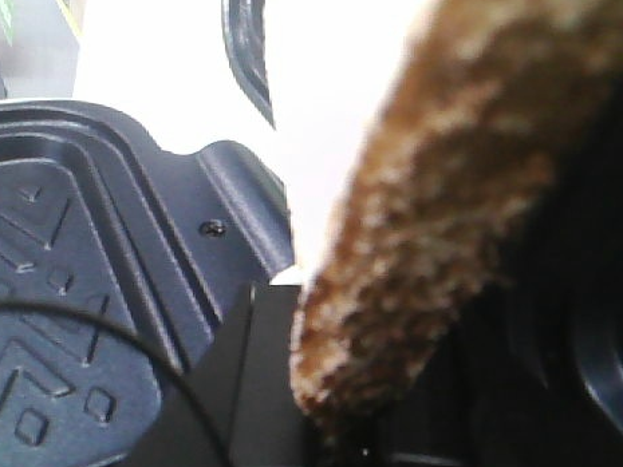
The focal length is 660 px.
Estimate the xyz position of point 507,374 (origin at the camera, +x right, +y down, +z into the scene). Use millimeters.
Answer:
(26, 18, 87)

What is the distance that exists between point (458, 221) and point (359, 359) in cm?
2.1

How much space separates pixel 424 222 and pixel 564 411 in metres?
0.036

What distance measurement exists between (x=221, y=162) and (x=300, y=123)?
102mm

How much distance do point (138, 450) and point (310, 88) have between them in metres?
0.044

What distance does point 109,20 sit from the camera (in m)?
0.446

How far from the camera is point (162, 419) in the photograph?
0.262 ft

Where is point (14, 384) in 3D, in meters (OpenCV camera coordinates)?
(-0.053, 0.027, 0.124)

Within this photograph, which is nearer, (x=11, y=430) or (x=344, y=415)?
(x=344, y=415)

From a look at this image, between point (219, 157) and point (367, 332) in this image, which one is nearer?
point (367, 332)

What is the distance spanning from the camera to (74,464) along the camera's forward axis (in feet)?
0.376

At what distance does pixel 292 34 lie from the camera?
83mm

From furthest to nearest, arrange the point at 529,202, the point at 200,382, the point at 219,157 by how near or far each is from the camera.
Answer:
the point at 219,157
the point at 200,382
the point at 529,202

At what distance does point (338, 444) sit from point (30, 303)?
0.227 feet

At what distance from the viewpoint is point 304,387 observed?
80 mm

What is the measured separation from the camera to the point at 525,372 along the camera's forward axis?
0.088 m

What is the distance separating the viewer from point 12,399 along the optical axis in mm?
122

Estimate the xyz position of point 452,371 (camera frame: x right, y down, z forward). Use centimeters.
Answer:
(1.9, 1.9, 9.1)

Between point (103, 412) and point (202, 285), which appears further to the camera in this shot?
point (202, 285)

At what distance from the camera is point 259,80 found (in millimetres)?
170

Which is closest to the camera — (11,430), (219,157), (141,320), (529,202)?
(529,202)

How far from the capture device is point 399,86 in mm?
52

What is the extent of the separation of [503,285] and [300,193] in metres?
0.048
